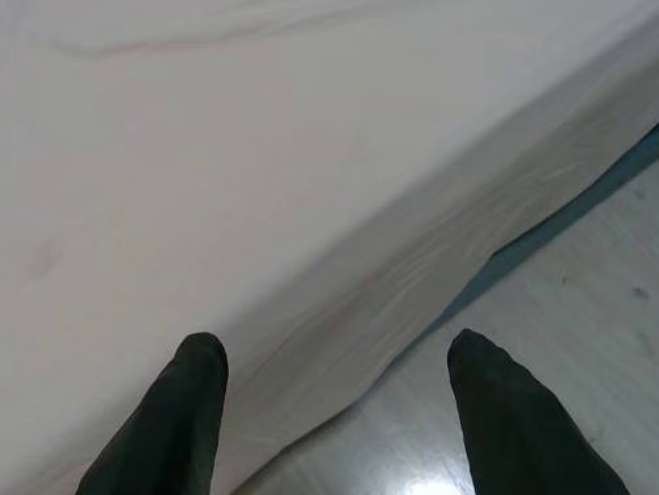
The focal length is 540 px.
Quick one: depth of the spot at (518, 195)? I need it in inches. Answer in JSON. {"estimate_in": 18.4}
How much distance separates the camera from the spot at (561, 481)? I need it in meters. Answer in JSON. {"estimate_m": 0.068}
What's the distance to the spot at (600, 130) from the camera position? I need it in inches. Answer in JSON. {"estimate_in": 19.3}
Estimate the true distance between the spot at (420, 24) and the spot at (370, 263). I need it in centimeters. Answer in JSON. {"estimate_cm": 20.2}
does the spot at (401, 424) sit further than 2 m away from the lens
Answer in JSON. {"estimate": false}
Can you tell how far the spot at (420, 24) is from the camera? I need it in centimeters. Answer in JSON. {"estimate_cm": 44.0}
